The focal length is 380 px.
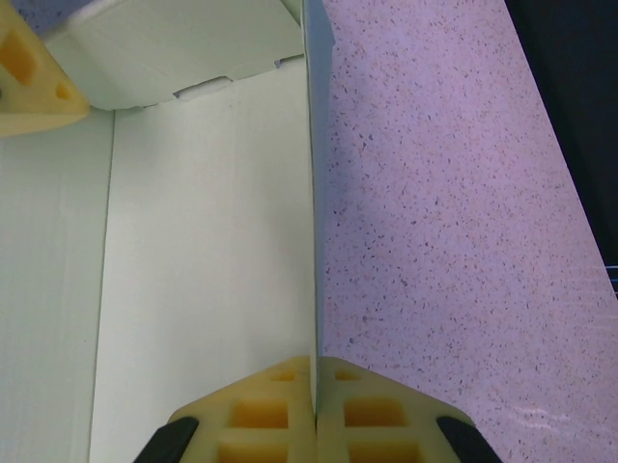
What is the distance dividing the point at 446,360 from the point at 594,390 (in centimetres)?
23.2

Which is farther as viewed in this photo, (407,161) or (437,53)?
(437,53)

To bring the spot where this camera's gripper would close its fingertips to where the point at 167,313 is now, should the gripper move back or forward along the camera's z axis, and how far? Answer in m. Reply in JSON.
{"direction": "forward", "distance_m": 0.046}

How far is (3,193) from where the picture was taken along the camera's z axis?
12.9 cm

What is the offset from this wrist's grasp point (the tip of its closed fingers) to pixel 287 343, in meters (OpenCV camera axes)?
(-0.009, -0.001, 0.026)

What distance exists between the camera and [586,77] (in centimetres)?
39.1

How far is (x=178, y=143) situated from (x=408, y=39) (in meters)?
0.246

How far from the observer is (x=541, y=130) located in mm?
400

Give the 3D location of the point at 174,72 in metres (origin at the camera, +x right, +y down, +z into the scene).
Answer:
(-0.047, -0.056, 0.128)

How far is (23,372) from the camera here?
132 mm

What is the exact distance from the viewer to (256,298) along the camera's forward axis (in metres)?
0.125

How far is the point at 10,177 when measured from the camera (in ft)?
0.431

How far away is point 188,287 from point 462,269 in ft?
0.797

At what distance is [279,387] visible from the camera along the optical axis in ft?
0.244

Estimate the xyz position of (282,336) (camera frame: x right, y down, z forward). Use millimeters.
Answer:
(-9, 32, 119)

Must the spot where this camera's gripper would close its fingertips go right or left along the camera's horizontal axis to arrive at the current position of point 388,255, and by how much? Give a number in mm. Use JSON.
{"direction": "right", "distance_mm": 55}

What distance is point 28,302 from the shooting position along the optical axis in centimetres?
13.3

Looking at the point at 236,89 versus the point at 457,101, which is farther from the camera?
the point at 457,101

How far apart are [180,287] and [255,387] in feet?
0.244

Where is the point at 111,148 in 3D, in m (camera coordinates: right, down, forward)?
(-0.084, -0.037, 0.158)

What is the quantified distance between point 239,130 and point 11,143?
81mm

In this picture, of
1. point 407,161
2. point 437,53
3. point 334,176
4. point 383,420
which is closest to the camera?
point 383,420

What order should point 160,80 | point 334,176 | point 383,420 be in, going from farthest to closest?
point 334,176, point 160,80, point 383,420

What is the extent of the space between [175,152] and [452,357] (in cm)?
25.5

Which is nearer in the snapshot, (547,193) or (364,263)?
(364,263)

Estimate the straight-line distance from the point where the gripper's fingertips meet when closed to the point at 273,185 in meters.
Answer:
0.064

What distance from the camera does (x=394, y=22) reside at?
0.303 meters
